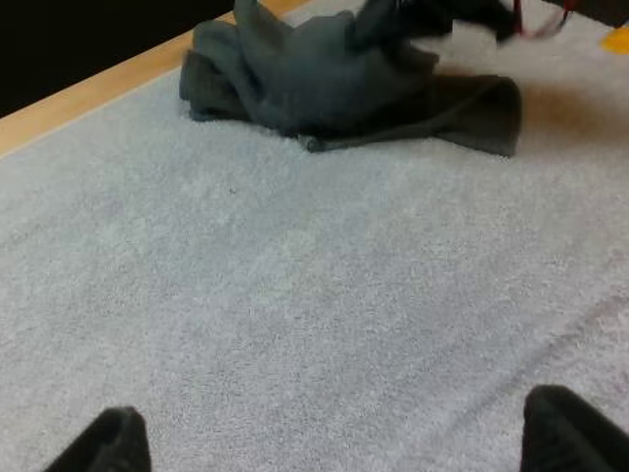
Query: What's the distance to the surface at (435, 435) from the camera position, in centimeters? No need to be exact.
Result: Depth: 45cm.
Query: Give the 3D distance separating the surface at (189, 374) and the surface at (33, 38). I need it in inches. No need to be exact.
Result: Straight line: 20in.
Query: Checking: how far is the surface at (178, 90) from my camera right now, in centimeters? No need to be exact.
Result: Around 69cm.
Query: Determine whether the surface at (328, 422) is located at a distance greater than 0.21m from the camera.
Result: Yep
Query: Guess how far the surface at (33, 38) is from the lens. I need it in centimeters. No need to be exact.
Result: About 84cm from the camera.
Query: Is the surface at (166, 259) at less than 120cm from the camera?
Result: Yep
